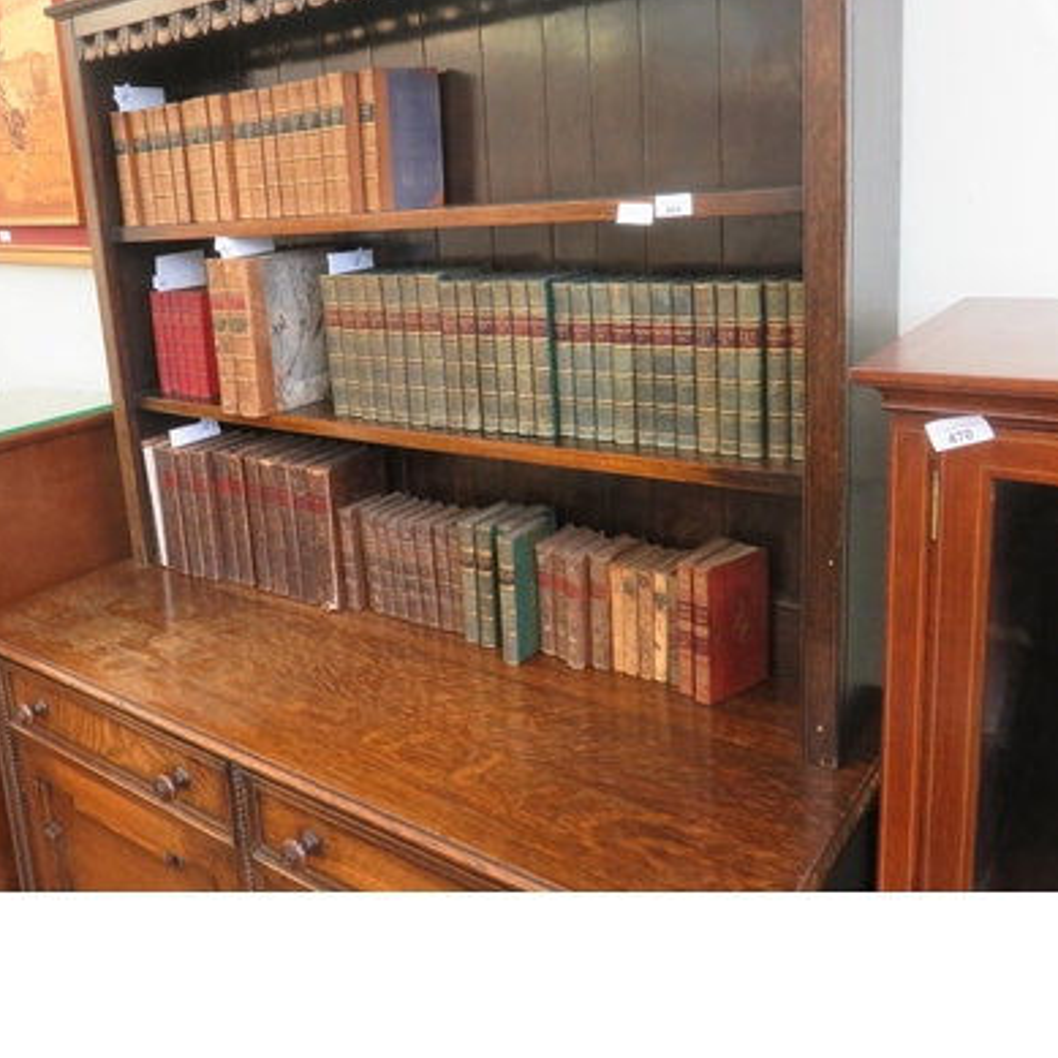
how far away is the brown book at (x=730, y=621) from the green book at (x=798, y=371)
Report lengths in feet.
1 ft

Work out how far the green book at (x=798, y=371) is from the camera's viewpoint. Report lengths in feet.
5 ft

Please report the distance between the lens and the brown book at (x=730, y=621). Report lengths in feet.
5 ft

